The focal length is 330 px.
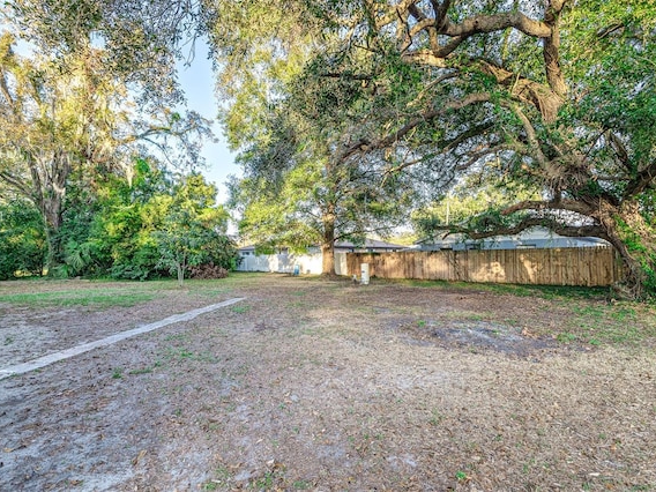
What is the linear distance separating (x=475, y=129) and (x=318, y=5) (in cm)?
588

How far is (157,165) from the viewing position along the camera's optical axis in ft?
58.2

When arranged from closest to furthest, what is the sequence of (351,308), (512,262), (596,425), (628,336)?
(596,425)
(628,336)
(351,308)
(512,262)

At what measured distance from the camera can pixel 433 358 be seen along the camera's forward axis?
13.5ft

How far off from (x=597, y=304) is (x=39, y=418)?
33.9 ft

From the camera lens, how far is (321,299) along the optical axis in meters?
9.57

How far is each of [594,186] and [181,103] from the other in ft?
30.4

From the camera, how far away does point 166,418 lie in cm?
264

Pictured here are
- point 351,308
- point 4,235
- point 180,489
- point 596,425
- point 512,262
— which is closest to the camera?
point 180,489

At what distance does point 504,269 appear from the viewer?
1471 cm

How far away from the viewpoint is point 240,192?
16.3 metres

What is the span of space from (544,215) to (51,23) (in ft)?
39.1

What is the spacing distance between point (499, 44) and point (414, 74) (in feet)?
12.5

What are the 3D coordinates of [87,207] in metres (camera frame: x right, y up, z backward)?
(-14.34, 2.30, -19.13)

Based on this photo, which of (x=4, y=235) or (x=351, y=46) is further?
(x=4, y=235)

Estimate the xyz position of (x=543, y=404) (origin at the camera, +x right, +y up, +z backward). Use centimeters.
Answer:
(182, -135, -283)

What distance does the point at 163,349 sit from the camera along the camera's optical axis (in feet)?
15.0

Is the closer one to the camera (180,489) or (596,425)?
(180,489)

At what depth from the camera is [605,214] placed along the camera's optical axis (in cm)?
810

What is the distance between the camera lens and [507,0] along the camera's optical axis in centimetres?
715

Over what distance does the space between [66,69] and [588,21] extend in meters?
10.2

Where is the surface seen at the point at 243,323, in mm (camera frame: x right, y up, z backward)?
(-1629, -1489, -6226)

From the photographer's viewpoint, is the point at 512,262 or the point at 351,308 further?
the point at 512,262
